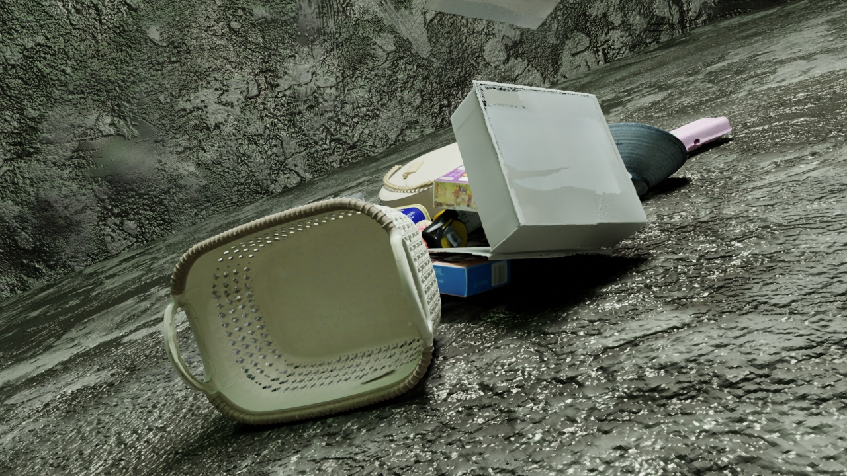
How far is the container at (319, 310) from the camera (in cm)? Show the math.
Edges: (165, 310), (442, 310)
Real span ≈ 26.3 cm
Span in pixels = 442 − 165 = 277 px
Focal length ≈ 610 px
Depth = focal length × real span / span in pixels = 610 × 26.3 / 277 = 57.9 cm
